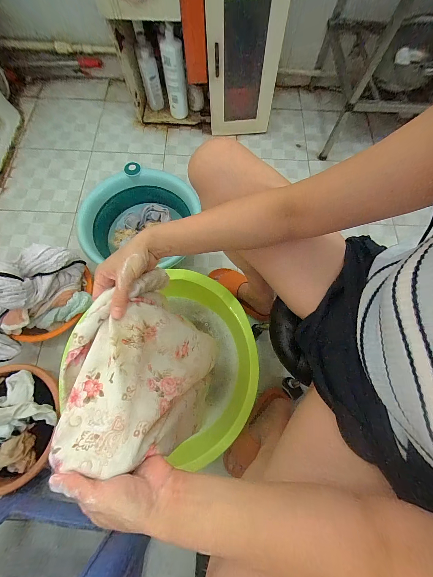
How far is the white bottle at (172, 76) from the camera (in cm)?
82.8
